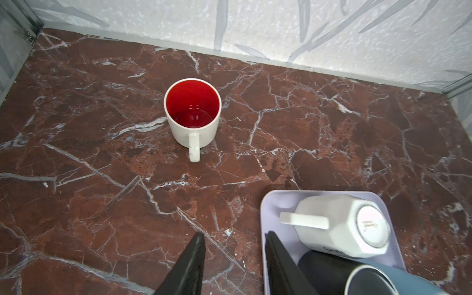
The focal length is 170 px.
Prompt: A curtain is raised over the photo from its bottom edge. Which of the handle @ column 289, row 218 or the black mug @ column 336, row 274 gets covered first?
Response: the black mug

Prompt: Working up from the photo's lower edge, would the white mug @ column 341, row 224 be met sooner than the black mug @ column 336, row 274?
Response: no

